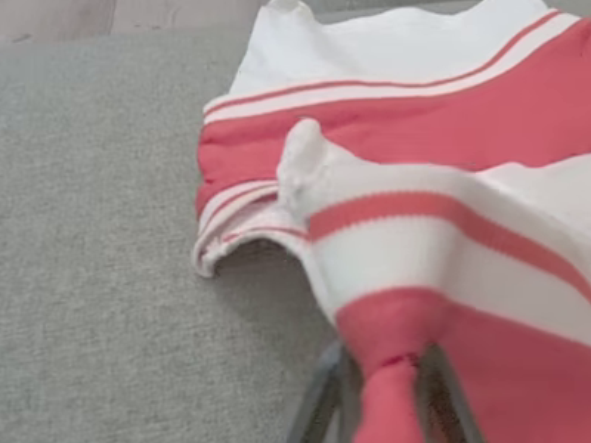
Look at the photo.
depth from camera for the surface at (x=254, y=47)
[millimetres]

About 317 mm

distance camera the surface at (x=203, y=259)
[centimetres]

About 21.1 cm

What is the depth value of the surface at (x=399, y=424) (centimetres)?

About 8.0 cm

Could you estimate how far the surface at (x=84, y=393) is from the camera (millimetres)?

About 183 mm

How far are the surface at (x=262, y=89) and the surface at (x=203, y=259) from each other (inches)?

About 3.5 in

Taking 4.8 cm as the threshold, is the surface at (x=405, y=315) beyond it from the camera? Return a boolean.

True

